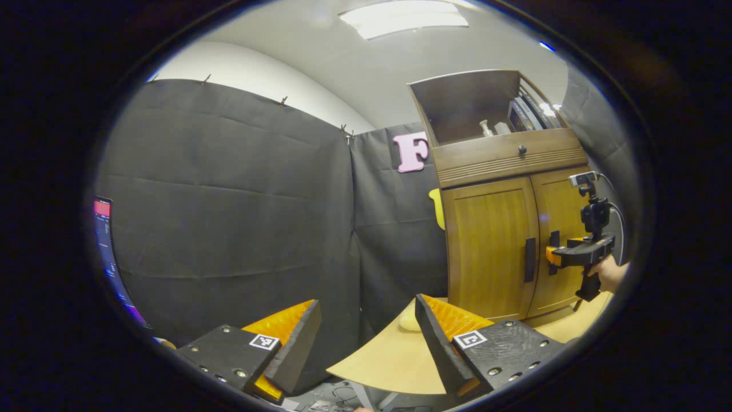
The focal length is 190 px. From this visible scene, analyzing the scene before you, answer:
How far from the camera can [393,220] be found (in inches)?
26.76

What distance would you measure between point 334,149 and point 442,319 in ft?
2.460

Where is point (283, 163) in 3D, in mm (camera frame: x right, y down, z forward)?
(-273, -174, 549)

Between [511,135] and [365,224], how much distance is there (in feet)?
2.033

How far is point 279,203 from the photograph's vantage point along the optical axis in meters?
0.526

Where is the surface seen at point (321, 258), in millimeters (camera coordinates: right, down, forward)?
(-154, 194, 606)

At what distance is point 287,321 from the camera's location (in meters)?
0.091

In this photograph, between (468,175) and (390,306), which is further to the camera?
(390,306)

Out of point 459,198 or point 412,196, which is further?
point 412,196

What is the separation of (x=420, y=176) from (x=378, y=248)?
1.153ft

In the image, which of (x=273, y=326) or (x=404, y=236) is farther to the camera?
(x=404, y=236)

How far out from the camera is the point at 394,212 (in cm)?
68.0

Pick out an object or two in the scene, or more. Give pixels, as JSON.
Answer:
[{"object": "shoe cabinet", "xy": [492, 246]}, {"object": "light wooden table", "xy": [389, 357]}]

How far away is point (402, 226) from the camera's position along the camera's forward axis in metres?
0.667

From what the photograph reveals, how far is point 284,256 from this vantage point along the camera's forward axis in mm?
512

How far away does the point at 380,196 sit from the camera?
706mm

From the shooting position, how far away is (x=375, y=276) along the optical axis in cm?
70.5

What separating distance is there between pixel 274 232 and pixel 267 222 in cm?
3.7
